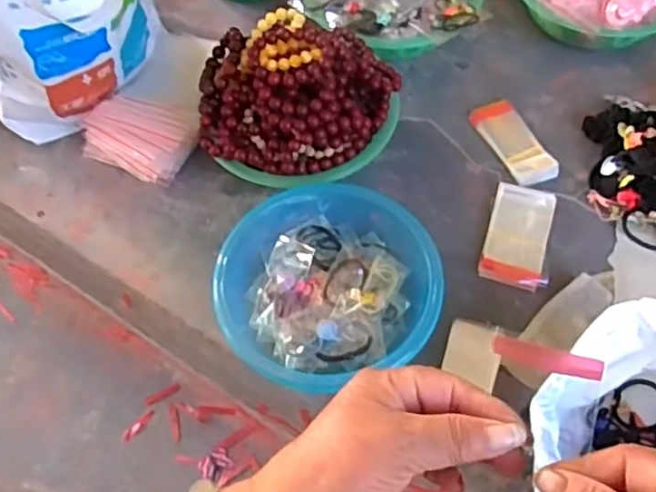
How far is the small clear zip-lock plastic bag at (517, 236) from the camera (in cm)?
75.4
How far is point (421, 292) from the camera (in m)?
0.662
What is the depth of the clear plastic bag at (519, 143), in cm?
82.7
